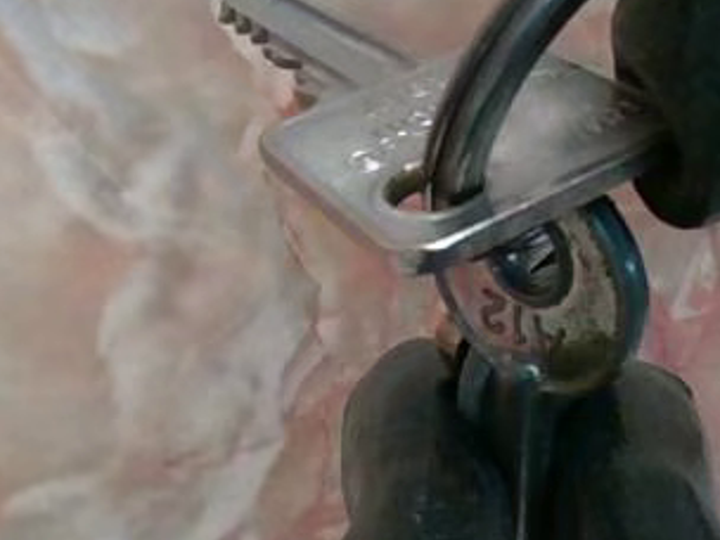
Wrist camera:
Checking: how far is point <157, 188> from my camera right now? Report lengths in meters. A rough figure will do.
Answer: 0.28 meters.
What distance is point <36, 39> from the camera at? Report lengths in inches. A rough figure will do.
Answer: Around 10 inches.
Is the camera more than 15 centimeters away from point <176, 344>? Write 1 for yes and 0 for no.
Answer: 1
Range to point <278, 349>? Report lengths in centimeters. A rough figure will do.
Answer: The camera is 33 centimeters from point <278, 349>.
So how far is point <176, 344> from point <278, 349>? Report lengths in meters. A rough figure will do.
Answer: It's about 0.04 meters.
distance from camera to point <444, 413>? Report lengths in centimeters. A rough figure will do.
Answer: Roughly 8 centimeters.
